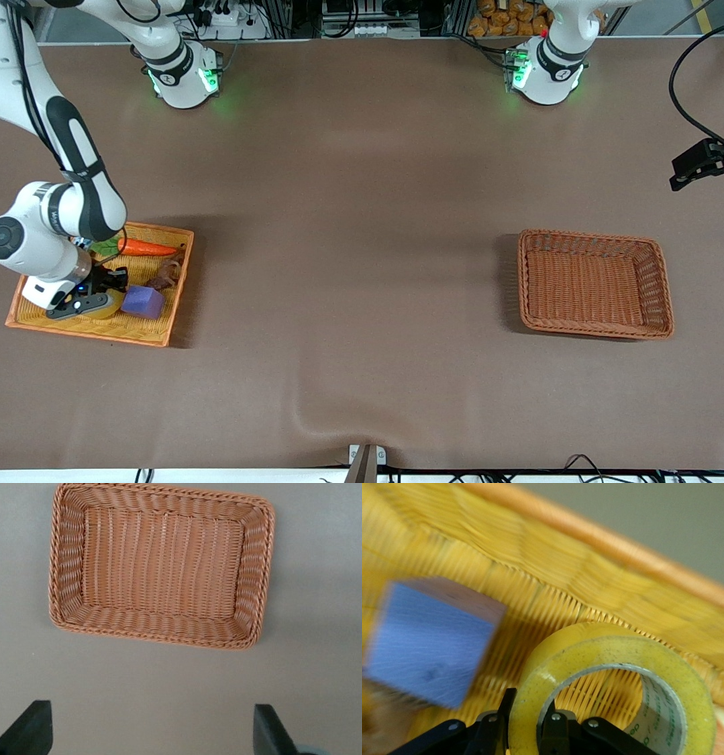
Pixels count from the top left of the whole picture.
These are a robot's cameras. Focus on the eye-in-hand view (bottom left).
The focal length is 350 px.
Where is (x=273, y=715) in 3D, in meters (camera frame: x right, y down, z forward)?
(0.037, 0.039, 0.143)

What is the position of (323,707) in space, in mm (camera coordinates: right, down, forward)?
(260, 160, 644)

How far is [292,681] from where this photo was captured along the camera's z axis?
2.080 ft

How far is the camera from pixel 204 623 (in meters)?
0.597

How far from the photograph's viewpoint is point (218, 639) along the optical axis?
56.7cm

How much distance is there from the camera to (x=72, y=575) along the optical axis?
0.575 metres

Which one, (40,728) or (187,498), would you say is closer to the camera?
(40,728)

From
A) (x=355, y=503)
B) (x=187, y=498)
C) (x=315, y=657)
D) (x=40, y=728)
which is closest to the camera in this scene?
(x=40, y=728)

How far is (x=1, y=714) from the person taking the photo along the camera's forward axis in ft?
2.126

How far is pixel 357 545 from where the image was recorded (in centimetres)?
58.4

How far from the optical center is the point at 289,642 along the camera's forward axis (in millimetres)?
619

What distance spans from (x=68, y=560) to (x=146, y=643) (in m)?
0.196

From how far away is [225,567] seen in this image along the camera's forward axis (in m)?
0.590

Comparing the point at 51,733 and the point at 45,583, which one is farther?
the point at 45,583

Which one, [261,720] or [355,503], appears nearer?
[261,720]

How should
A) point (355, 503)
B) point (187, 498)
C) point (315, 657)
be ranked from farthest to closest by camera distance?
point (315, 657) → point (355, 503) → point (187, 498)

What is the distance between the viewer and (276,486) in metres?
0.563

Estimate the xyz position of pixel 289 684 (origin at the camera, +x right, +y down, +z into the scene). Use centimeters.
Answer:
(19.6, 11.7, 63.5)

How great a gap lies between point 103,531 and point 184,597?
179 millimetres

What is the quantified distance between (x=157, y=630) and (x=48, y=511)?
276mm

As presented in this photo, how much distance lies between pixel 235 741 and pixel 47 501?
54.6 centimetres

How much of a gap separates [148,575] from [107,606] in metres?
0.091

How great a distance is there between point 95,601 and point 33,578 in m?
0.116
